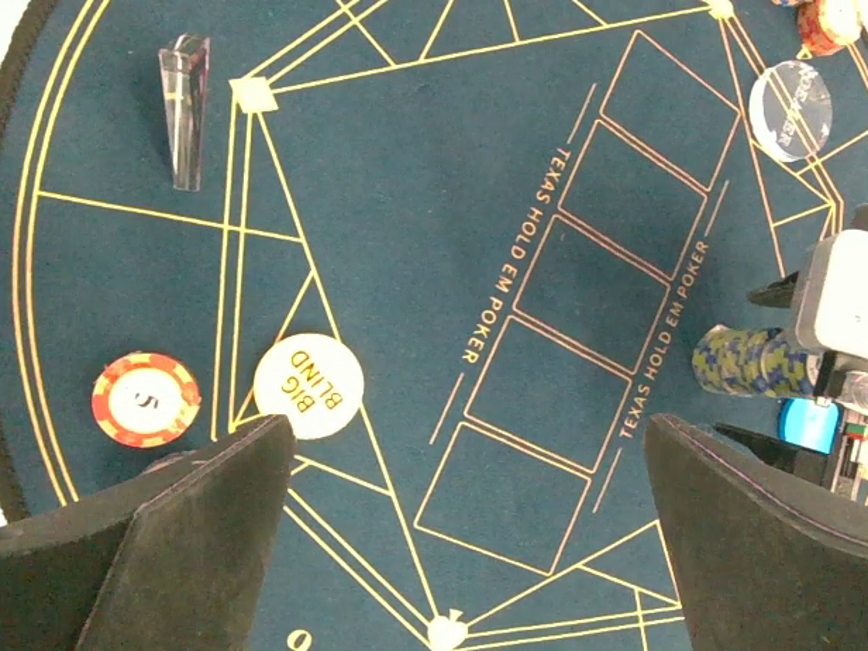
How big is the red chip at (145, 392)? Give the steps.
Actual size ≈ 4.1 cm
Opposite edges: (145, 352), (145, 448)
Size in pixels = 448 - 352 = 96 px
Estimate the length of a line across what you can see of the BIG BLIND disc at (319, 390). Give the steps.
Actual size ≈ 5.1 cm
Opposite edges: (265, 354), (355, 414)
Size in pixels = √((355 - 265)² + (414 - 354)²) = 108 px
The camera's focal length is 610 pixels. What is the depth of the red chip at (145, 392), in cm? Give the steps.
Distance = focal length · actual size / size in pixels = 610 · 4.1 / 96 = 26.1 cm
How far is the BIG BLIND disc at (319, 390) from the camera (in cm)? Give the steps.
Distance = focal length · actual size / size in pixels = 610 · 5.1 / 108 = 28.8 cm
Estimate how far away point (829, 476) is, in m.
0.24
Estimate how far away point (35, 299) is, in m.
0.25
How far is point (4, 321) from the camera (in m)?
0.25
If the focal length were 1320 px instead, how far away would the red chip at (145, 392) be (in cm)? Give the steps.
Distance = focal length · actual size / size in pixels = 1320 · 4.1 / 96 = 56.4 cm
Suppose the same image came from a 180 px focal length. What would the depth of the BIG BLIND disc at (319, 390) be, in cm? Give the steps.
Distance = focal length · actual size / size in pixels = 180 · 5.1 / 108 = 8.5 cm
